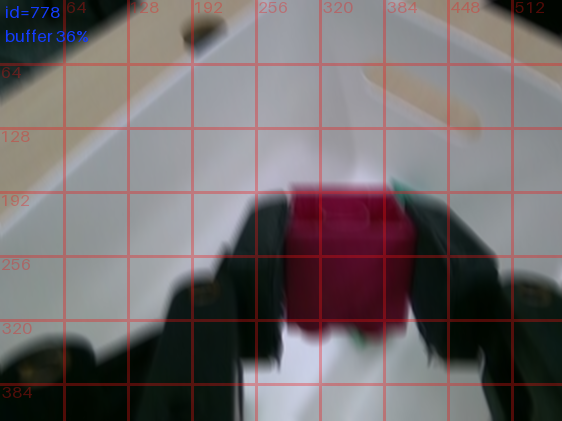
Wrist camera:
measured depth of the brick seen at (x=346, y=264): 8.5 cm
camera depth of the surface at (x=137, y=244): 22.9 cm
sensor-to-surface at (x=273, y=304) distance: 7.4 cm
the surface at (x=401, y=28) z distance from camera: 20.7 cm
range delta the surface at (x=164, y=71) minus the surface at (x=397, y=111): 12.3 cm
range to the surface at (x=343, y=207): 9.6 cm
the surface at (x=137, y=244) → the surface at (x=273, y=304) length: 17.4 cm
